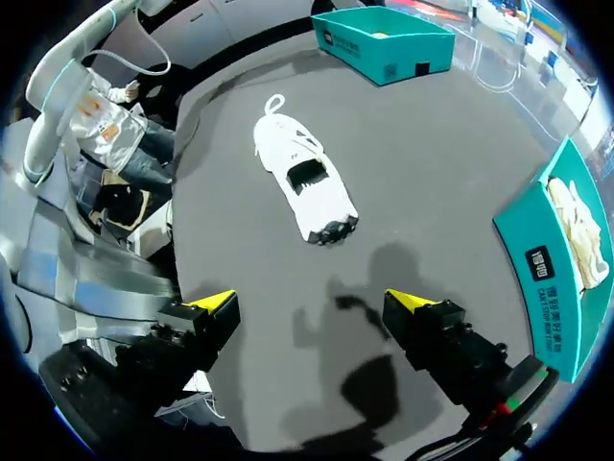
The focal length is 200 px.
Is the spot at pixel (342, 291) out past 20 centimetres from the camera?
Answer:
Yes
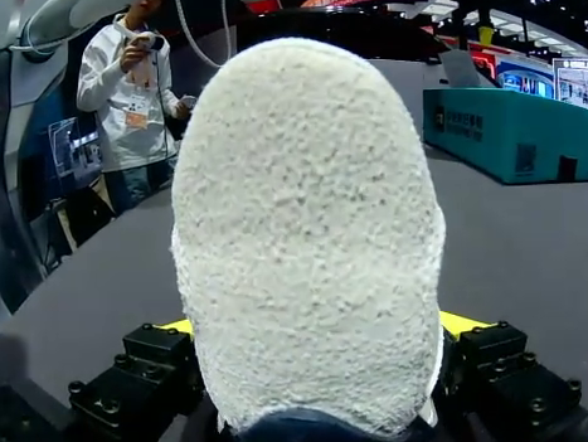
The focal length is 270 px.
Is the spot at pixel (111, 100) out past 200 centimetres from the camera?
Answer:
No
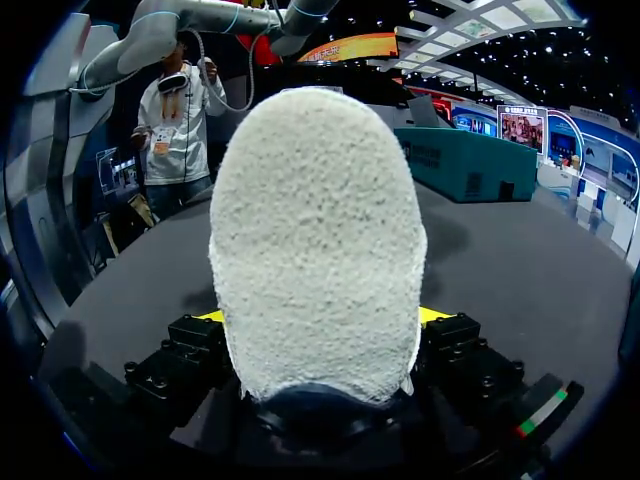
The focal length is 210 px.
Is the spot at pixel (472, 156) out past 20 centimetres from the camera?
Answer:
Yes
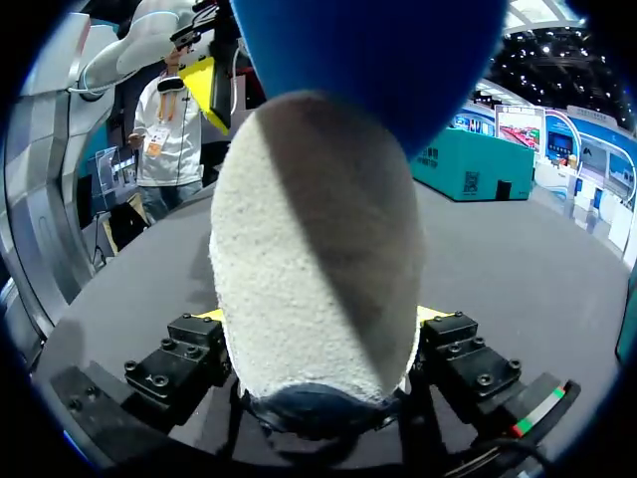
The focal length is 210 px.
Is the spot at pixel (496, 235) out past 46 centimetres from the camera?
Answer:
No
